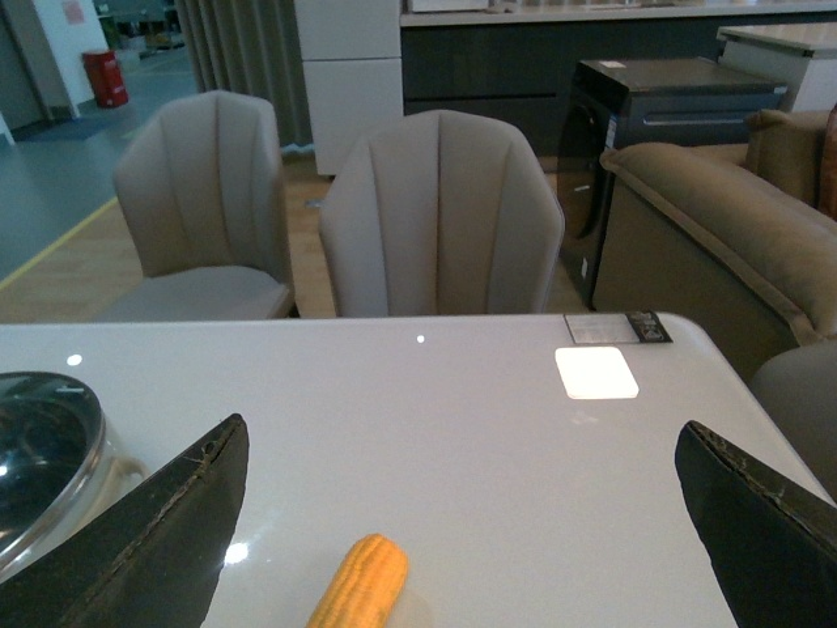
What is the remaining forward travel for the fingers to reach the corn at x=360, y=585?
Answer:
Around 150 millimeters forward.
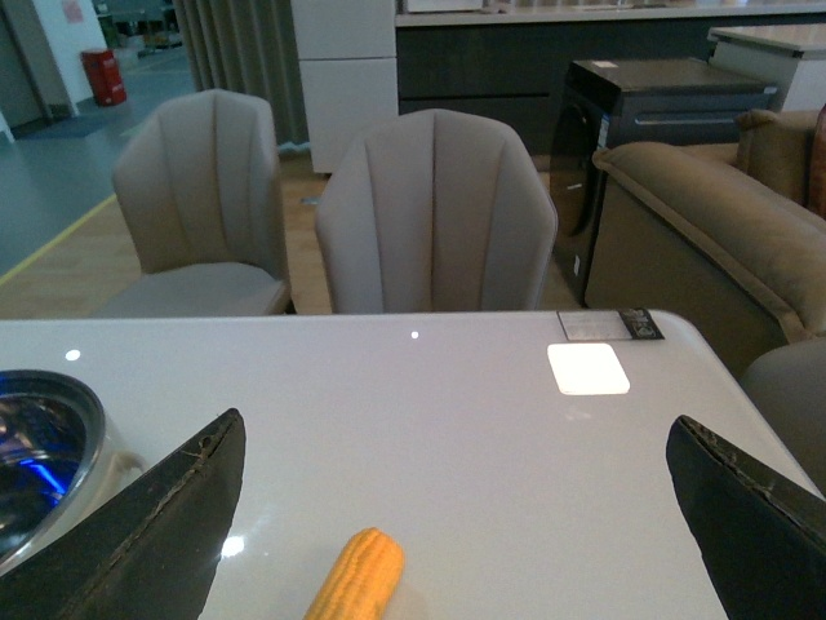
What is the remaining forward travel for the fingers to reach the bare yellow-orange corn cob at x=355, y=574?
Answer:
Around 153 millimeters forward.
